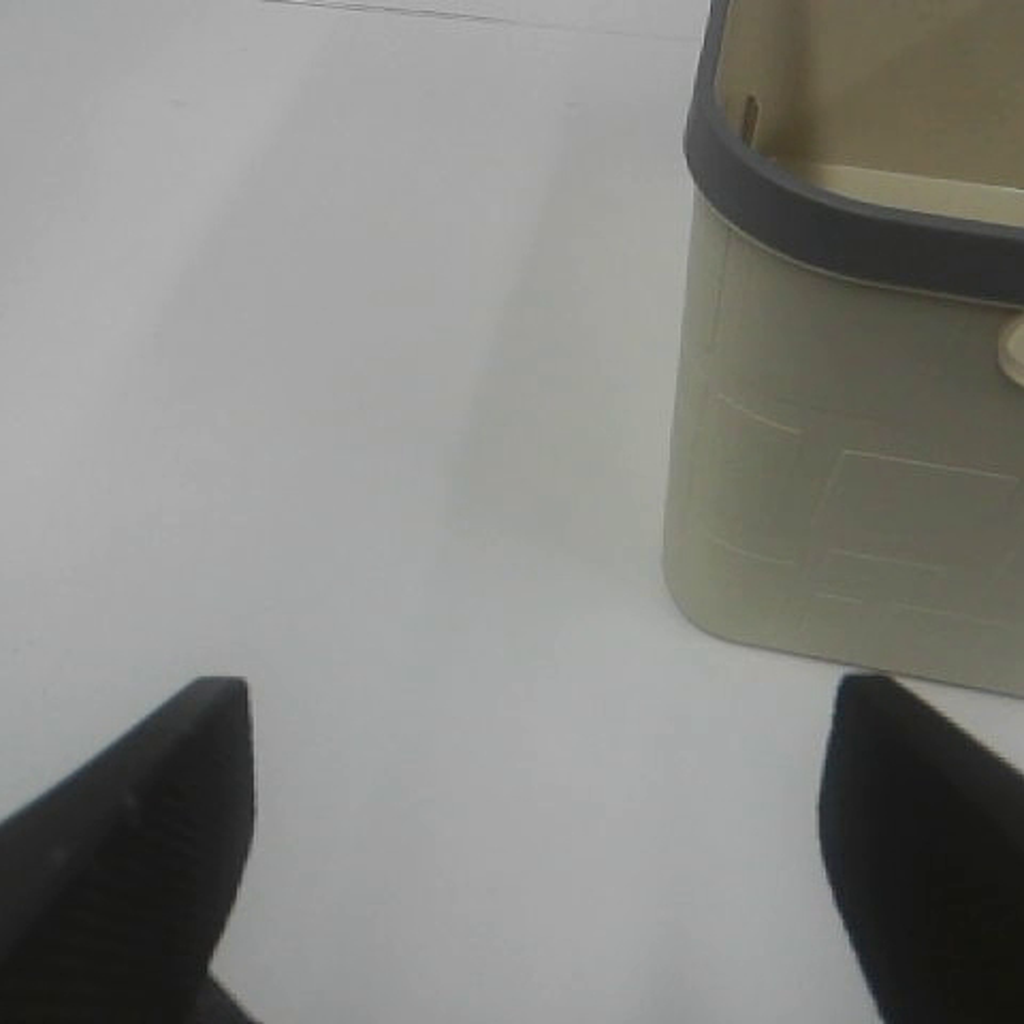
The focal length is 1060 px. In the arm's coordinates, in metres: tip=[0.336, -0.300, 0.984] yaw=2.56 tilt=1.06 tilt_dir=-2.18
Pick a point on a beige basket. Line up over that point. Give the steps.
Beige basket: at (880, 491)
Spot straight below the gripper: below the image
Offset right in the image ≈ 0.106 m
Offset up in the image ≈ 0.137 m
Image right, in the arm's axes = (cos(yaw), sin(yaw)) = (cos(2.56), sin(2.56)) = (-0.836, 0.549)
Image up, in the arm's axes = (-sin(yaw), cos(yaw)) = (-0.549, -0.836)
Move = offset right × image right + offset up × image up = 0.106 × (-0.836, 0.549) + 0.137 × (-0.549, -0.836) = (-0.164, -0.056) m
Target = tip + move = (0.336, -0.300) + (-0.164, -0.056) = (0.172, -0.356) m
Length of the move = √((-0.164)² + (-0.056)²) = 0.173 m
Lined up before the move (within 0.02 m)? 0.173 ≥ 0.02, so no
